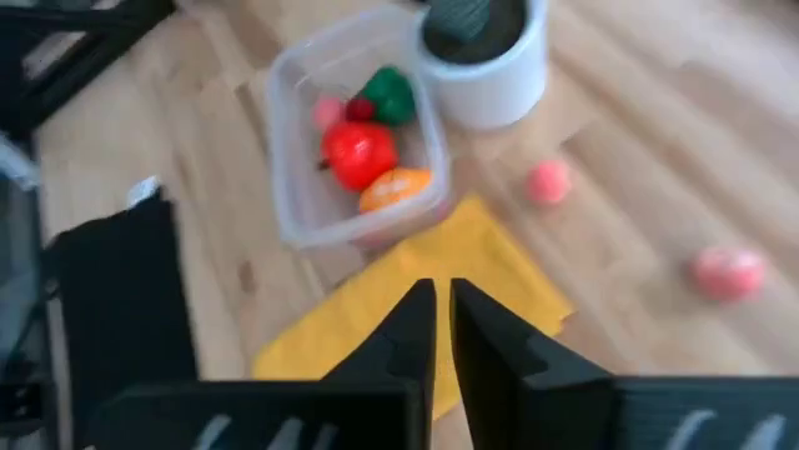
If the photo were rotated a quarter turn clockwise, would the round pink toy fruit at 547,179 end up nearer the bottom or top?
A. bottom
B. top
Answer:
A
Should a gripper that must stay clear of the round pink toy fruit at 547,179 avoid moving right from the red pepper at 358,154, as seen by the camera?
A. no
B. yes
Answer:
B
